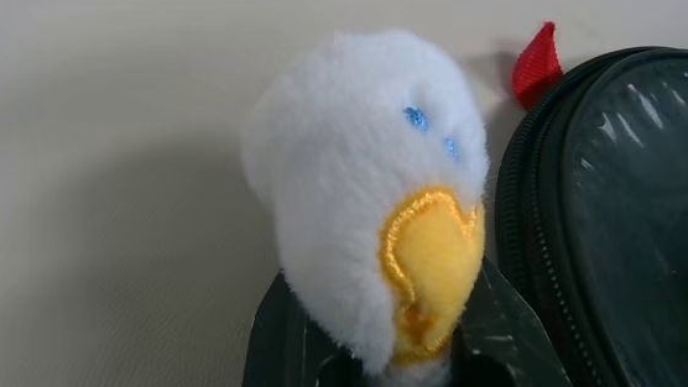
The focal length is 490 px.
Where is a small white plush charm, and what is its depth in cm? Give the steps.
Position in the image: (365, 157)
Endpoints: (324, 45), (447, 362)
Size in the image = √((447 - 324)² + (362 - 45)²) = 340 px
Physical size ≈ 4.6 cm
Depth = focal length × physical size / size in the image = 490 × 4.6 / 340 = 6.6 cm
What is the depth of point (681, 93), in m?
0.144
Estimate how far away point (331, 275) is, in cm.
5.9
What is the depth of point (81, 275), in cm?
9.2
